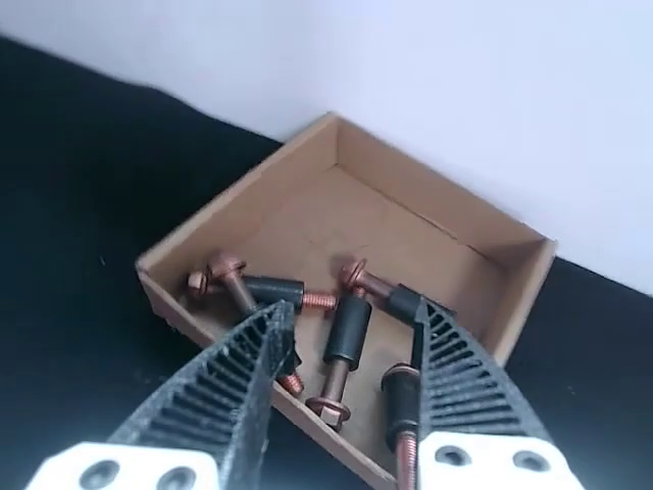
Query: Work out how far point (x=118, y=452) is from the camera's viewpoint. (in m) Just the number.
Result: 0.074
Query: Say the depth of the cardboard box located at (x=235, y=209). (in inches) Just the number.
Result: 9.5
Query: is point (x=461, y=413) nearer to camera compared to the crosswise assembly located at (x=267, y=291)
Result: yes
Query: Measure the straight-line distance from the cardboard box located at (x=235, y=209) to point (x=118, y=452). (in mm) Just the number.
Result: 177
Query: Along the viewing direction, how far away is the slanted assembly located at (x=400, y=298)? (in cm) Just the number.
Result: 24.0
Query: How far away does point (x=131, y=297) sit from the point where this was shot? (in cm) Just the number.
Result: 24.5
